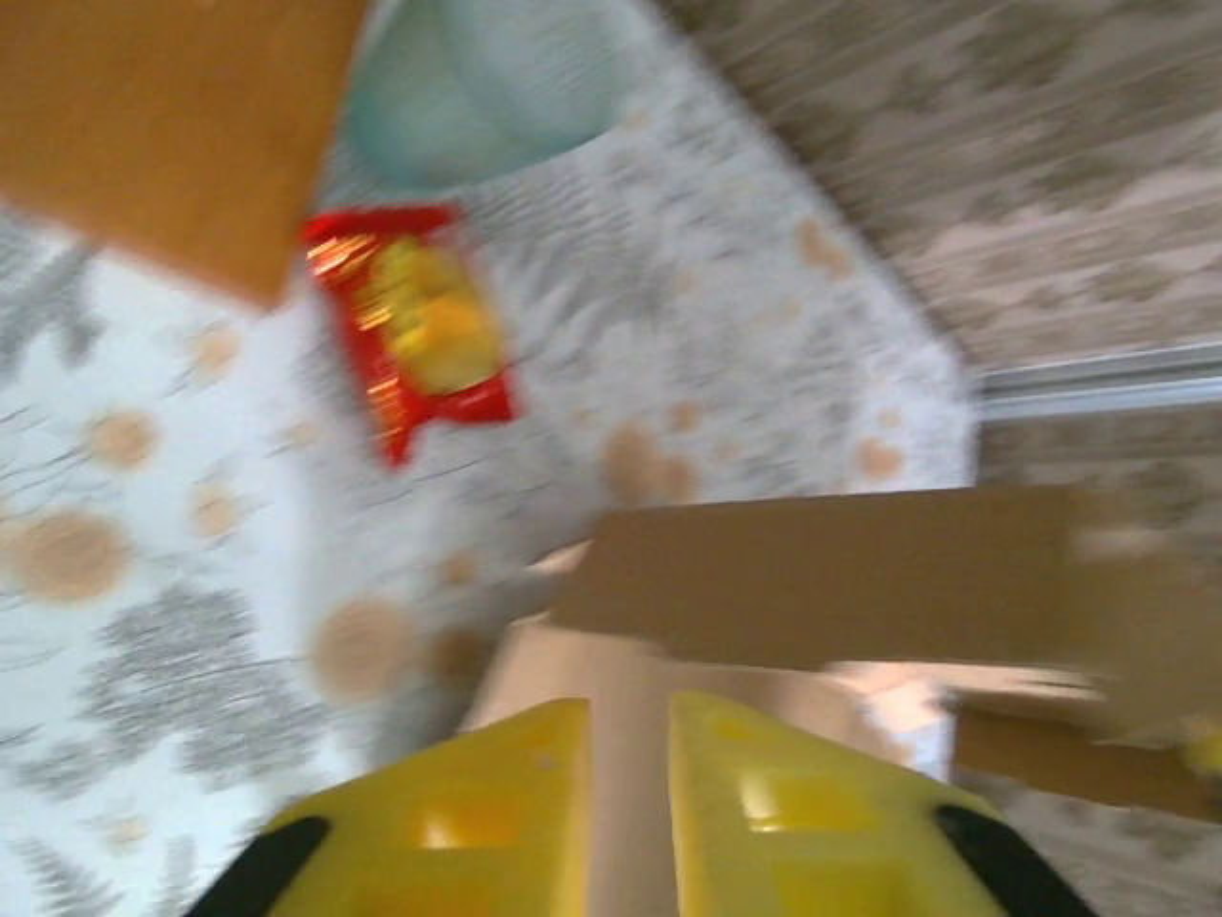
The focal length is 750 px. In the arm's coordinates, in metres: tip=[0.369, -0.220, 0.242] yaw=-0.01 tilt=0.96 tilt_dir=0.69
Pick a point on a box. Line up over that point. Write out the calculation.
Box: pixel (736, 600)
Spot straight below the gripper: (140, 621)
Offset right in the picture: about 0.109 m
Offset up in the picture: about 0.006 m
Picture right, in the arm's axes = (cos(yaw), sin(yaw)) = (cos(-0.01), sin(-0.01)) = (1.000, -0.010)
Picture up, in the arm's axes = (-sin(yaw), cos(yaw)) = (0.010, 1.000)
Move = offset right * picture right + offset up * picture up = 0.109 * (1.000, -0.010) + 0.006 * (0.010, 1.000) = (0.109, 0.005) m
Goal = tip + move = (0.369, -0.220) + (0.109, 0.005) = (0.478, -0.215) m
Distance to move = sqrt(0.109^2 + 0.005^2) = 0.109 m
Already lined up (within 0.02 m)? 0.109 >= 0.02, so no
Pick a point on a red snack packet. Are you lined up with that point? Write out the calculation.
Red snack packet: pixel (417, 323)
Spot straight below the gripper: (140, 621)
Offset right in the picture: about 0.080 m
Offset up in the picture: about 0.108 m
Picture right, in the arm's axes = (cos(yaw), sin(yaw)) = (cos(-0.01), sin(-0.01)) = (1.000, -0.010)
Picture up, in the arm's axes = (-sin(yaw), cos(yaw)) = (0.010, 1.000)
Move = offset right * picture right + offset up * picture up = 0.080 * (1.000, -0.010) + 0.108 * (0.010, 1.000) = (0.081, 0.107) m
Goal = tip + move = (0.369, -0.220) + (0.081, 0.107) = (0.450, -0.113) m
Distance to move = sqrt(0.081^2 + 0.107^2) = 0.134 m
Lined up (within 0.02 m)? 0.134 >= 0.02, so no
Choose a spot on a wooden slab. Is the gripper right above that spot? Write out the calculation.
Wooden slab: pixel (167, 123)
Spot straight below the gripper: (140, 621)
Offset right in the picture: about -0.007 m, after correcting for the viewing angle (in raw pixels, the point is right of the landing spot)
Offset up in the picture: about 0.161 m
Picture right, in the arm's axes = (cos(yaw), sin(yaw)) = (cos(-0.01), sin(-0.01)) = (1.000, -0.010)
Picture up, in the arm's axes = (-sin(yaw), cos(yaw)) = (0.010, 1.000)
Move = offset right * picture right + offset up * picture up = -0.007 * (1.000, -0.010) + 0.161 * (0.010, 1.000) = (-0.005, 0.161) m
Goal = tip + move = (0.369, -0.220) + (-0.005, 0.161) = (0.364, -0.059) m
Distance to move = sqrt((-0.005)^2 + 0.161^2) = 0.161 m
Lined up (within 0.02 m)? 0.161 >= 0.02, so no
